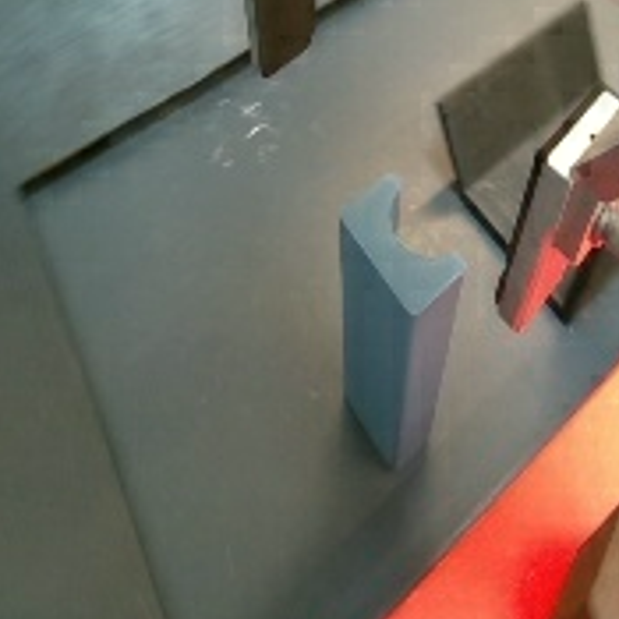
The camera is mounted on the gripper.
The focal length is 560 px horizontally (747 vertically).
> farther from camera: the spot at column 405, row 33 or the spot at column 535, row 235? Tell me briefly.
The spot at column 405, row 33 lies farther out.
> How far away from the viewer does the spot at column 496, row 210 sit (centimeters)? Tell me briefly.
I'd say 29 centimetres.
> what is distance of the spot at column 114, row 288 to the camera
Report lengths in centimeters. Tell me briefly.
It's about 30 centimetres away.
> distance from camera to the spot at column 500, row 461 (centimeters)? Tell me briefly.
Depth: 25 centimetres.
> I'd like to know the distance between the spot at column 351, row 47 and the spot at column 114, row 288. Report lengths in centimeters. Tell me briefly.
I get 19 centimetres.
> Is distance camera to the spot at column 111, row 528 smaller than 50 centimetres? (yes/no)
Yes
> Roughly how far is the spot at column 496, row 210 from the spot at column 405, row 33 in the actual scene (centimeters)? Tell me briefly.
Around 13 centimetres.
